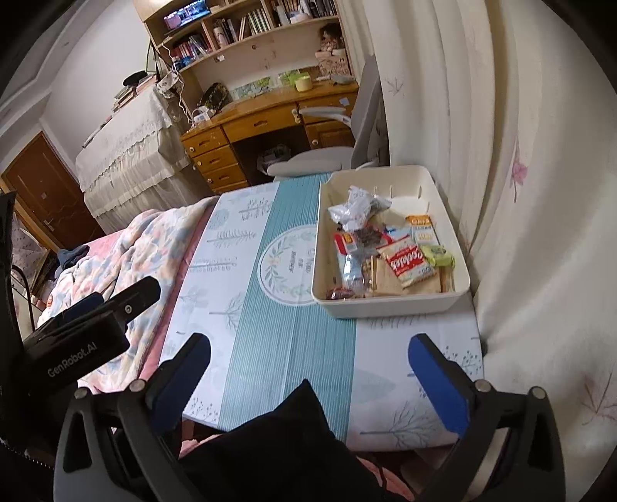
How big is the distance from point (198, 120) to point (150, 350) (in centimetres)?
155.8

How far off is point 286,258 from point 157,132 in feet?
5.054

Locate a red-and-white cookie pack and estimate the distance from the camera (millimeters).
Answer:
(408,265), 338 millimeters

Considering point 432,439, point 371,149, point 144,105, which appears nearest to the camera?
point 432,439

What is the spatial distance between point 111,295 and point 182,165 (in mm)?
1076

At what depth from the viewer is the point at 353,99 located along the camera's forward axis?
103.3 cm

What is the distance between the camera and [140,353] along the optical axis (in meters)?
0.608

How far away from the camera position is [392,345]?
0.355 metres

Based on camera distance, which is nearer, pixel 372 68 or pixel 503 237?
pixel 503 237

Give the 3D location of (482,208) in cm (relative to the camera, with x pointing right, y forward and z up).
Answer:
(27.0, 28.6, 8.9)

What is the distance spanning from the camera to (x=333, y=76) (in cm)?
107.3

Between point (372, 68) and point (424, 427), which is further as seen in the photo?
point (372, 68)

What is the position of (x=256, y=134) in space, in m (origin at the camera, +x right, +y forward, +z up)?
(-0.326, 1.267, 0.811)

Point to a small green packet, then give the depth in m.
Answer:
(438,256), 0.345 m

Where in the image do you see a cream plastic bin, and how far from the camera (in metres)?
[385, 304], 0.329 metres

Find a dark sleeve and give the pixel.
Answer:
(289, 444)

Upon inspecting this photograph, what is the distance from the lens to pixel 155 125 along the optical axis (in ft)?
3.864

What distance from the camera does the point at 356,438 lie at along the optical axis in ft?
0.933

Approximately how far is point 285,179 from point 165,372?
0.699 m

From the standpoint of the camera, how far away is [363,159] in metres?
0.709

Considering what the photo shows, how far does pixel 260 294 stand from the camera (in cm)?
47.7
